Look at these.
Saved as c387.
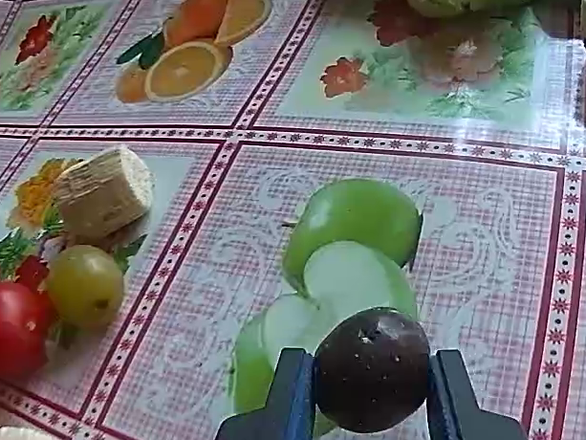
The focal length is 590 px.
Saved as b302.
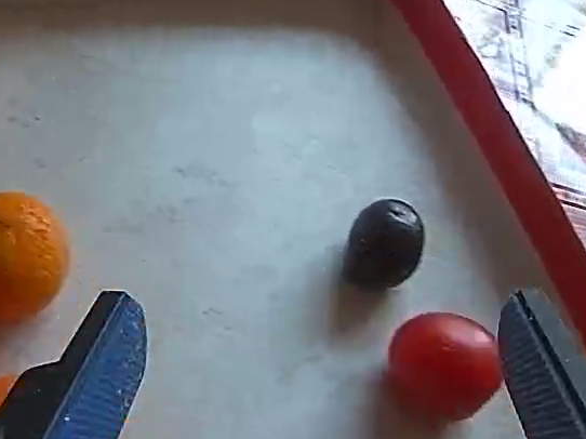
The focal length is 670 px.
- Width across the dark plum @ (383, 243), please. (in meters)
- 0.024 m
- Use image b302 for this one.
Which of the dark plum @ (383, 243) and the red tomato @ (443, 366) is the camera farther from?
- the dark plum
